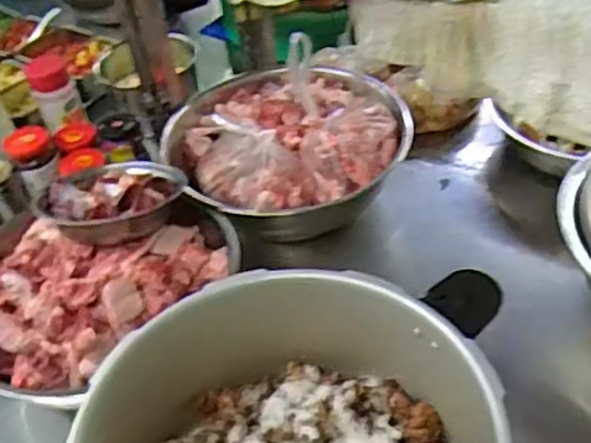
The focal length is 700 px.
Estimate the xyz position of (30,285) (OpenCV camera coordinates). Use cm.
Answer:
(-30.6, 7.4, 81.5)

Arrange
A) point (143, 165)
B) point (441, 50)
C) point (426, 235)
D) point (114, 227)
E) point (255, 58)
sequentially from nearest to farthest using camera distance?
point (441, 50) < point (114, 227) < point (143, 165) < point (426, 235) < point (255, 58)

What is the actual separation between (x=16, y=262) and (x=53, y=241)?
0.048m

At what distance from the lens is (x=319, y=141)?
93.4cm

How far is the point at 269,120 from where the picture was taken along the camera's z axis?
1.064 metres

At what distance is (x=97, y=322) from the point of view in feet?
2.506

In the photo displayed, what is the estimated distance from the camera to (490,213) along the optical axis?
1.006 m

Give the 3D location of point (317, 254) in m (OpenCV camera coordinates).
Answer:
(0.033, 0.049, 1.042)

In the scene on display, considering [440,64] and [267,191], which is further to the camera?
[267,191]

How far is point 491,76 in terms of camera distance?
0.686 metres

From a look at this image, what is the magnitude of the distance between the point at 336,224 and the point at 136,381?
1.517 feet

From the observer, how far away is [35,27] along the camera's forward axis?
1498 mm

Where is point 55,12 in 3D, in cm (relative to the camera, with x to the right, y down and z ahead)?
(-50.5, -43.8, 148.3)

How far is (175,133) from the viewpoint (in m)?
1.053

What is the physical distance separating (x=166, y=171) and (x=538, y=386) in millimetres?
541

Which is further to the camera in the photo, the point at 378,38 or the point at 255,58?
the point at 255,58

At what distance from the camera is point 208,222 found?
0.911 meters

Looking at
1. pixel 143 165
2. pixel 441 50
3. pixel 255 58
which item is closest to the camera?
pixel 441 50

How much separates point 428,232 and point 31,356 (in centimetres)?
55.9

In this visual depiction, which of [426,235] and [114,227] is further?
[426,235]

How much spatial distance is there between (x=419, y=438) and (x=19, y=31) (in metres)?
1.286

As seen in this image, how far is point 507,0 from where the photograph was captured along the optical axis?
64.6cm

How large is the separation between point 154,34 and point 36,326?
444mm
